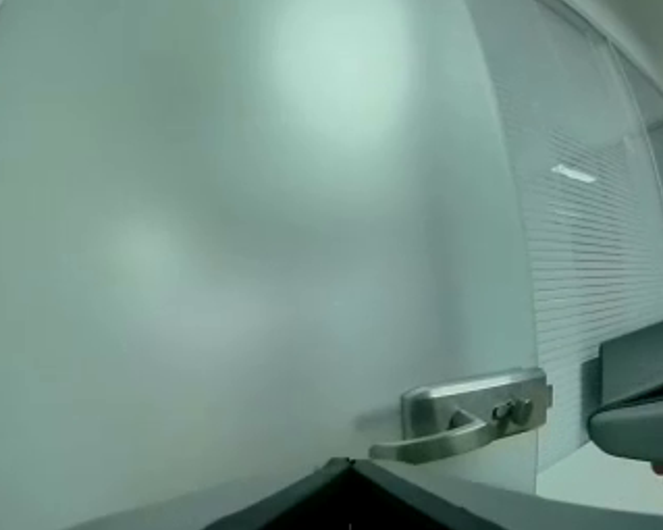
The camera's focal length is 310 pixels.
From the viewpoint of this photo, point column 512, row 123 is 0.622 meters away.
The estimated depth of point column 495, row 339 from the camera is 0.502 meters.
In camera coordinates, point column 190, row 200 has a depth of 0.386 meters.
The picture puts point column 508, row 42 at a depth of 0.691 meters.
